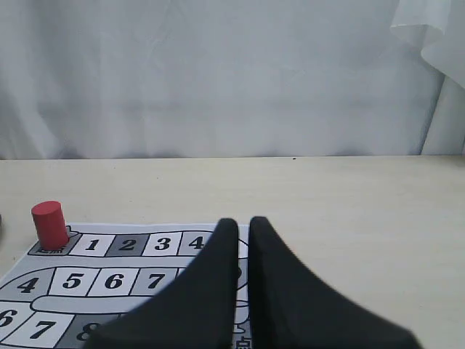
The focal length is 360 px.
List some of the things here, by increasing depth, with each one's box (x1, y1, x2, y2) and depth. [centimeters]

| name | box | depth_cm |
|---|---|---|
| numbered board mat | [0, 223, 251, 349] | 39.4 |
| red cylinder | [31, 201, 69, 250] | 45.6 |

